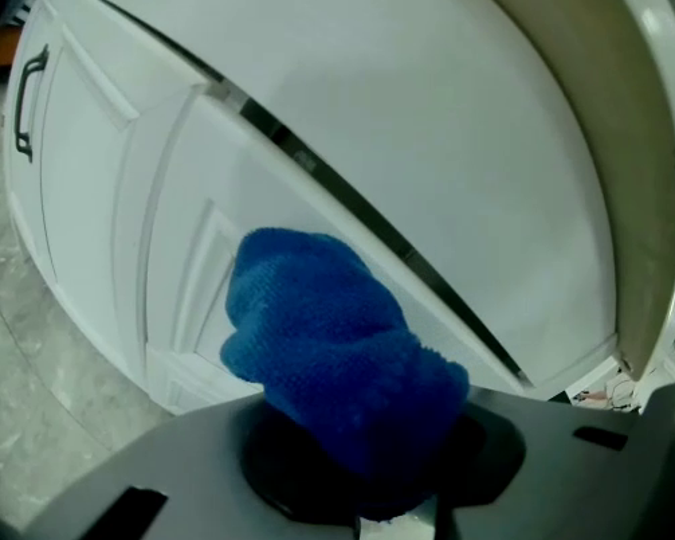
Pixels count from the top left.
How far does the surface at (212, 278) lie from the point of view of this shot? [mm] about 101 millimeters
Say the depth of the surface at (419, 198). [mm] about 70 millimeters
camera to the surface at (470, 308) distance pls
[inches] about 3.4 inches
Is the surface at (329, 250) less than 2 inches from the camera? no
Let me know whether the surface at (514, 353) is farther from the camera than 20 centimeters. no
